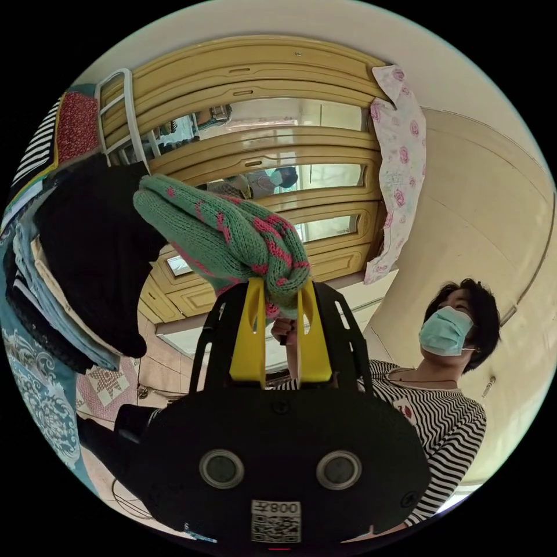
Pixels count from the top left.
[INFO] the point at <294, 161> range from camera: 0.824 meters.
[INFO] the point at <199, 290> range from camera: 1.344 meters.
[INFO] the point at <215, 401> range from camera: 0.047 meters.
